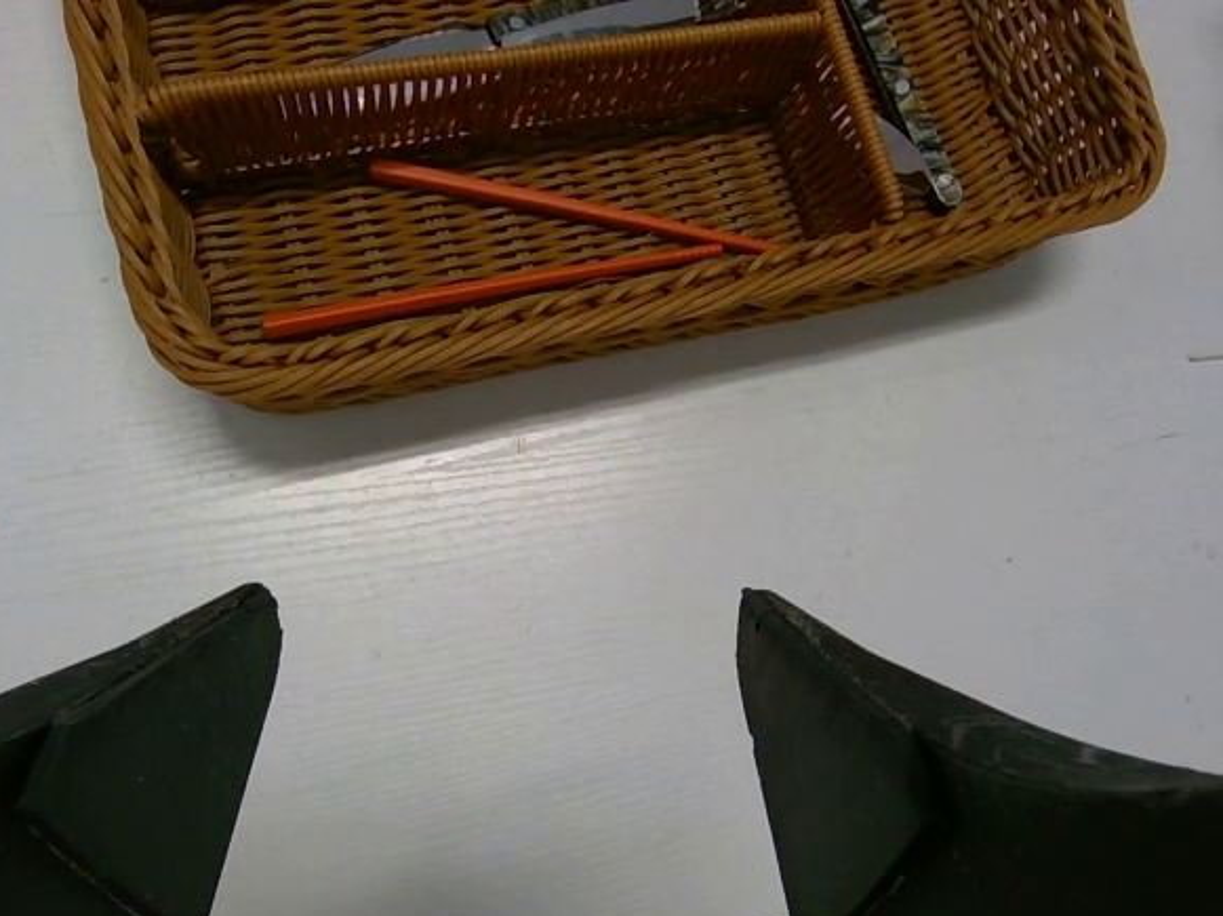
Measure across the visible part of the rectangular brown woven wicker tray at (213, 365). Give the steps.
Physical span ≈ 37.6 cm
Edge pixels: (104, 206), (1137, 206)
Apparent span = 1137 - 104 = 1033 px
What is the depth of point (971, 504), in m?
0.356
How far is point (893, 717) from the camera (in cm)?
8.6
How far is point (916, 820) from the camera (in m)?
0.078
